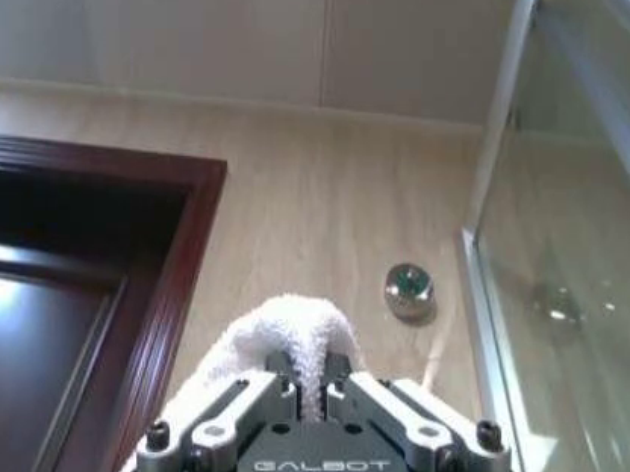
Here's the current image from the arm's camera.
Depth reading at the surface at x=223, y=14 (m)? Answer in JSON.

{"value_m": 1.205}

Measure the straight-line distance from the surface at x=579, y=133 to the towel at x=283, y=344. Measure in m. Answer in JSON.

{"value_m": 0.588}

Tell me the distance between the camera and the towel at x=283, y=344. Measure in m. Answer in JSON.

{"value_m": 0.210}

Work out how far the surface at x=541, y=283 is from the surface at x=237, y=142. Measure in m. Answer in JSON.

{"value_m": 0.751}

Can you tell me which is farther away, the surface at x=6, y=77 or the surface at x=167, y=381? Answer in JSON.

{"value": "surface at x=6, y=77"}

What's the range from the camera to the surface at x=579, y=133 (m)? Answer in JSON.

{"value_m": 0.658}

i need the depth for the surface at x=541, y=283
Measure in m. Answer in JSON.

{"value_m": 0.755}

